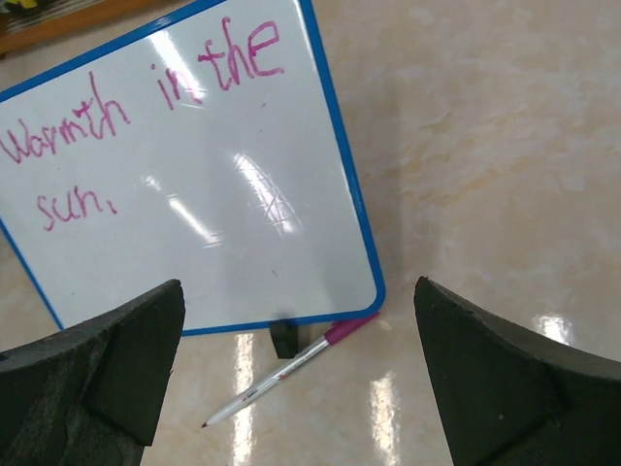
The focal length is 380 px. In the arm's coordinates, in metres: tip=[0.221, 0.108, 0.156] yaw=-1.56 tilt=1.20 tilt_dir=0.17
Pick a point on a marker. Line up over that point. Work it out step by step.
Marker: pixel (342, 329)
Where the gripper would land: (367, 314)
Error right in the image ~ -0.024 m
Error up in the image ~ -0.008 m
Image right, in the arm's axes = (cos(yaw), sin(yaw)) = (cos(-1.56), sin(-1.56)) = (0.011, -1.000)
Image up, in the arm's axes = (-sin(yaw), cos(yaw)) = (1.000, 0.011)
Move = error right * image right + error up * image up = -0.024 * (0.011, -1.000) + (-0.008) * (1.000, 0.011) = (-0.008, 0.024) m
Goal = tip + move = (0.221, 0.108) + (-0.008, 0.024) = (0.213, 0.132) m
Distance to move = sqrt((-0.008)**2 + 0.024**2) = 0.025 m
Already lined up (within 0.02 m)? 0.025 >= 0.02, so no
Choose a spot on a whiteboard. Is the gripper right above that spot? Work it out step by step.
Whiteboard: pixel (179, 152)
Where the gripper would land: (367, 314)
Error right in the image ~ -0.100 m
Error up in the image ~ 0.098 m
Image right, in the arm's axes = (cos(yaw), sin(yaw)) = (cos(-1.56), sin(-1.56)) = (0.011, -1.000)
Image up, in the arm's axes = (-sin(yaw), cos(yaw)) = (1.000, 0.011)
Move = error right * image right + error up * image up = -0.100 * (0.011, -1.000) + 0.098 * (1.000, 0.011) = (0.097, 0.101) m
Goal = tip + move = (0.221, 0.108) + (0.097, 0.101) = (0.318, 0.209) m
Distance to move = sqrt(0.097**2 + 0.101**2) = 0.140 m
Lined up (within 0.02 m)? 0.140 >= 0.02, so no
